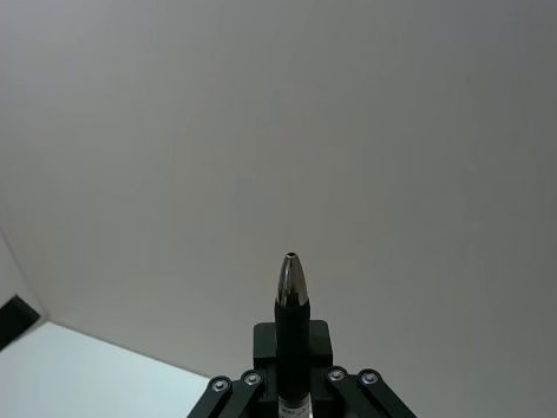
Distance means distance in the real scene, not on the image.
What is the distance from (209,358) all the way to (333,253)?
287mm

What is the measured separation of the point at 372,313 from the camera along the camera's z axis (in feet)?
1.308

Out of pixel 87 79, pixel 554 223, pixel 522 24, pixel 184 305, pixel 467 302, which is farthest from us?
pixel 184 305

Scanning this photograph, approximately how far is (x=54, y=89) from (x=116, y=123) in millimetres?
107

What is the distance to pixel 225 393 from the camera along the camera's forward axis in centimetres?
14.1

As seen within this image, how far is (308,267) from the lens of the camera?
0.418 meters

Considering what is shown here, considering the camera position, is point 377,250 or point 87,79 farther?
point 87,79

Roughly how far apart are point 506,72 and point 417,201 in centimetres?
10.3

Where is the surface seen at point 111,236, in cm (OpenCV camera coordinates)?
(-21.8, 3.6, 60.6)

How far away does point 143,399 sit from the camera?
24.25 inches

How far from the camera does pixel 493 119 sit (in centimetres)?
27.2

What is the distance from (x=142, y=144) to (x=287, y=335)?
37.7 cm

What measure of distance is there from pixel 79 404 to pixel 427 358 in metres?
0.511

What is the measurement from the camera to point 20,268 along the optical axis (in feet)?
2.856

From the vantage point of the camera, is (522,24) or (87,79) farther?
(87,79)

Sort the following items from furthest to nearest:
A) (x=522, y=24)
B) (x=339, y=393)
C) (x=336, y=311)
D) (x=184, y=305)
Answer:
(x=184, y=305) > (x=336, y=311) > (x=522, y=24) > (x=339, y=393)

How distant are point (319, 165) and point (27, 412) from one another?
2.007 feet

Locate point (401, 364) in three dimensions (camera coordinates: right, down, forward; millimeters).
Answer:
(107, 135, 405)

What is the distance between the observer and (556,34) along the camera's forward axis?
0.235m

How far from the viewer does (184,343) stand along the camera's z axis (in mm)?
617

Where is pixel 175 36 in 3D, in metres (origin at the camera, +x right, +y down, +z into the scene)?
(-0.087, -0.146, 0.389)

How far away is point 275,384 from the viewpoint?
5.79 inches
